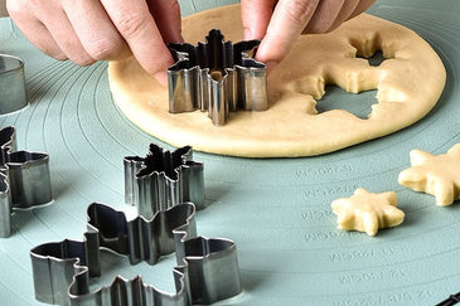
Can u tell how long the pale yellow dough near x=295, y=91 is
Answer:
Roughly 248 millimetres.
Can you tell me which is farther away, the metal cookie cutter near x=136, y=296 or the pale yellow dough near x=295, y=91?
Answer:
The pale yellow dough.
what is distance between the pale yellow dough near x=295, y=91 and the star shaped dough cutout near x=450, y=175
Answer:
Roughly 180 millimetres.
how far away is the star shaped dough cutout near x=450, y=175 from the camera in this shot
Answer:
Roughly 980 millimetres.
